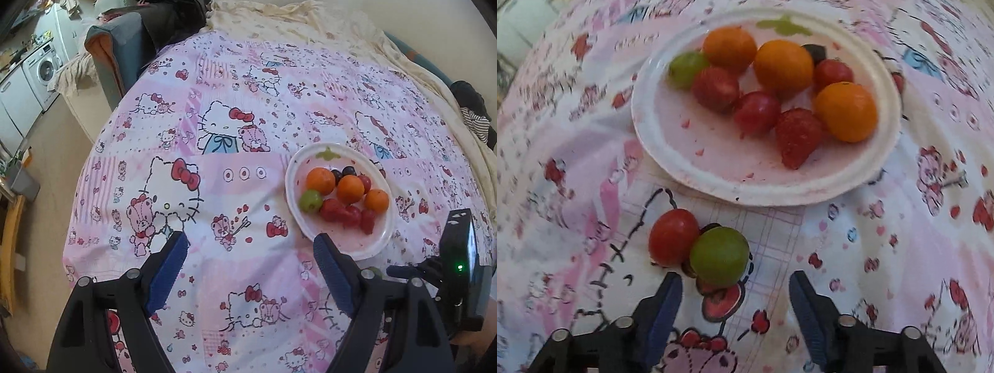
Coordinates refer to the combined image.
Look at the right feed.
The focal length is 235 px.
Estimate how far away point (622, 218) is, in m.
0.150
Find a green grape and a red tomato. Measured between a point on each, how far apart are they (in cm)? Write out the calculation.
Green grape: at (719, 255), depth ≈ 11.8 cm
Red tomato: at (674, 237), depth ≈ 12.6 cm
Difference in the image plane ≈ 2.7 cm
Depth difference = 12.6 - 11.8 = 0.8 cm
Total distance = √(difference in the image plane² + depth difference²) = √(2.7² + 0.8²) = 2.8 cm
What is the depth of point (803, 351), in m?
0.114
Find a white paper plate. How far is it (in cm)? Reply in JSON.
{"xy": [677, 153], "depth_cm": 14.1}
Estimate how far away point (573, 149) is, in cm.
15.8
